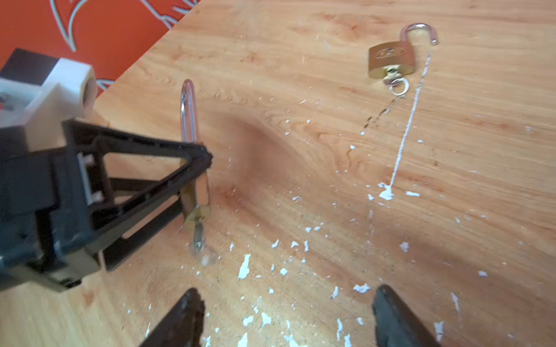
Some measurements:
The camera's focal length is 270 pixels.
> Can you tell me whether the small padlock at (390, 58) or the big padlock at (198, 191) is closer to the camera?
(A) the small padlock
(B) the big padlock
B
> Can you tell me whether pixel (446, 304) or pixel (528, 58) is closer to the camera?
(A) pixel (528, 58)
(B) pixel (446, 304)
B
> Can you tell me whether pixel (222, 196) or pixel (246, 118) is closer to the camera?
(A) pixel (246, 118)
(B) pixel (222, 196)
B
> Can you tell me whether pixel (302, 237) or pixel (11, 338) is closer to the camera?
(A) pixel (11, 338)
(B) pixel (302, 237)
B
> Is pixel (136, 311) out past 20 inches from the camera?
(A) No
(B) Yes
A
